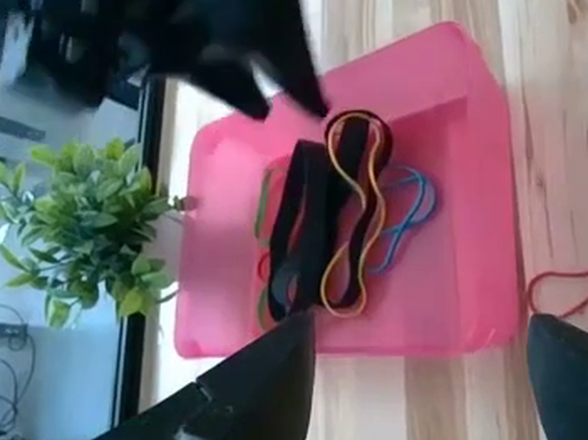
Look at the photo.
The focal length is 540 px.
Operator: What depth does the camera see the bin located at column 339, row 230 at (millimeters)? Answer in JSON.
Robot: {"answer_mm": 403}
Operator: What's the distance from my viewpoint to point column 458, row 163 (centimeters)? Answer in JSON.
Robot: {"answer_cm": 34.9}
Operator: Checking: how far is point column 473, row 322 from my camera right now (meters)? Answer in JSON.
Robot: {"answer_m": 0.313}
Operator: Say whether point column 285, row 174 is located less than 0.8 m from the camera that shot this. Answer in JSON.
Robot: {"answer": true}
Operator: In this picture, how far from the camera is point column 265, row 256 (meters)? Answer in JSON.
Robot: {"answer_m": 0.461}
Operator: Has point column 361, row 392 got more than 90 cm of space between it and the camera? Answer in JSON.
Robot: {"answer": false}
